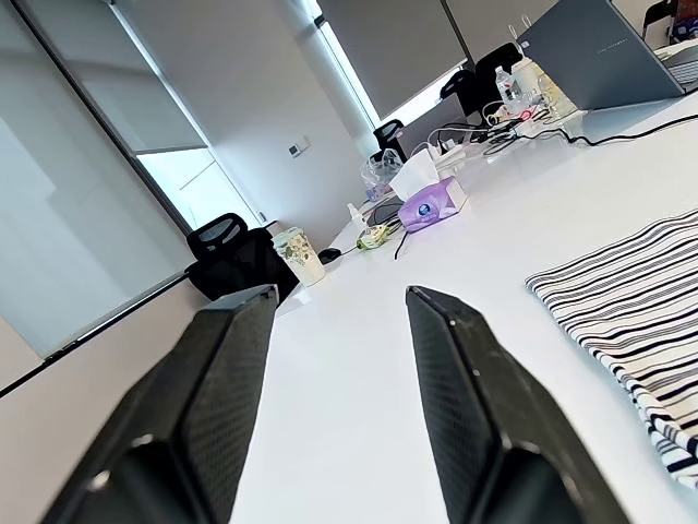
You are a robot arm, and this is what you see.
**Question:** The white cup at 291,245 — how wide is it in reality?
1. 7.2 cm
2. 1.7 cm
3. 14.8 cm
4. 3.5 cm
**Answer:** 1

